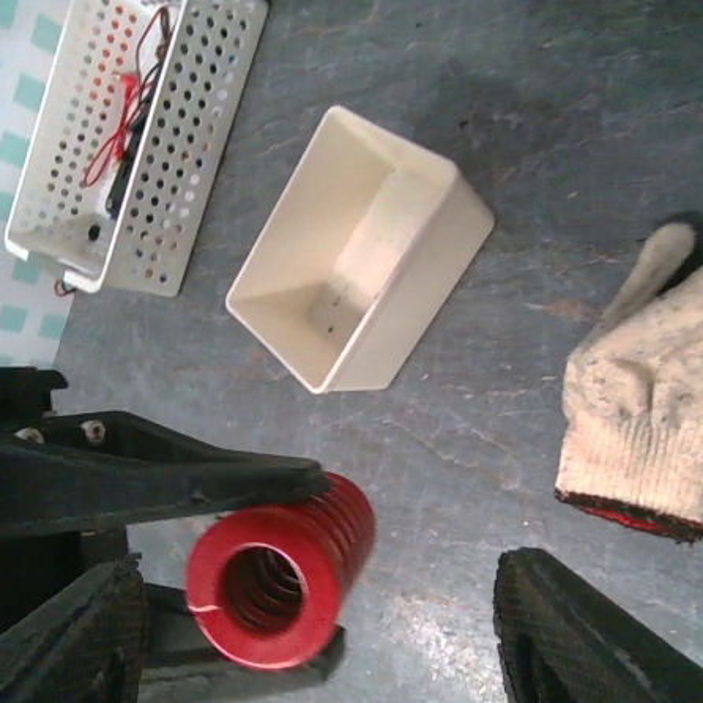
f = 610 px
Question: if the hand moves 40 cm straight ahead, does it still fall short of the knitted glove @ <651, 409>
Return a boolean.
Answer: false

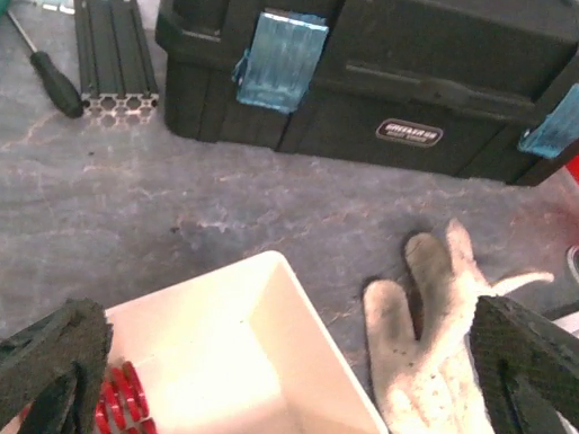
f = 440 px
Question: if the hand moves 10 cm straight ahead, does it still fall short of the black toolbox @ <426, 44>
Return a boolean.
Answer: true

